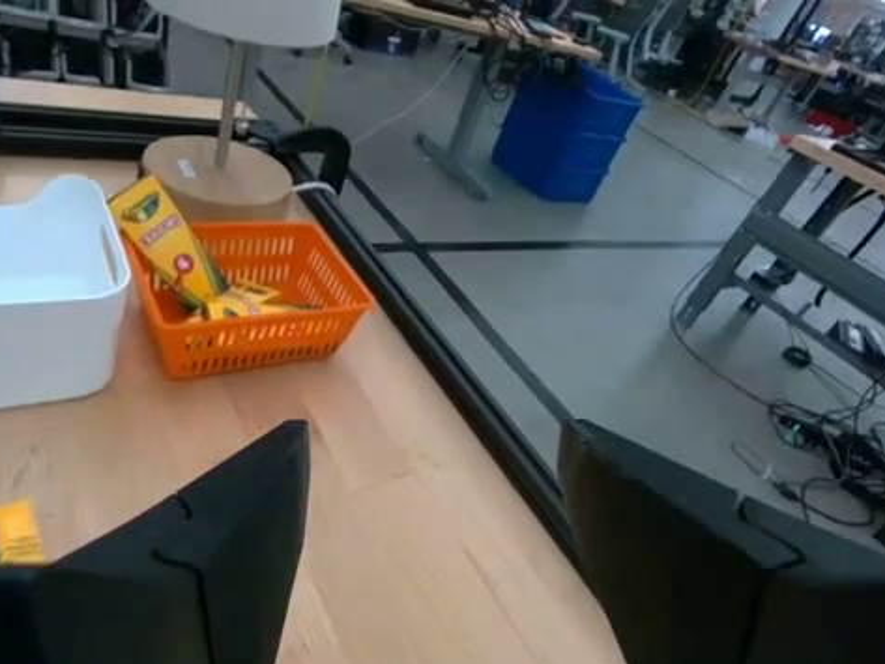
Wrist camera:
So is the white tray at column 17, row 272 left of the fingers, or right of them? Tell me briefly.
I'm going with left.

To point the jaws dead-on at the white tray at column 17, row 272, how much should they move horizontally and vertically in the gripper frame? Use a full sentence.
The gripper should go 25.4 cm to the left and 4.6 cm down.

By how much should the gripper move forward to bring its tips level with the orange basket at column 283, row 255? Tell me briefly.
Roughly 39.1 cm ahead of the tips.

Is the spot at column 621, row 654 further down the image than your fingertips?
Yes.

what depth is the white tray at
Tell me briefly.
About 40.8 cm.

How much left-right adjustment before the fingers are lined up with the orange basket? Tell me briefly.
It comes to 8.7 cm to the left.

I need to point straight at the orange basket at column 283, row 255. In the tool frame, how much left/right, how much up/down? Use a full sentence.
It's 8.7 cm to the left and 5.5 cm down in the gripper's frame.

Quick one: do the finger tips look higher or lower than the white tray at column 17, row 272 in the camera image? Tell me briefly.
In the camera image, the finger tips appear lower than the white tray at column 17, row 272.

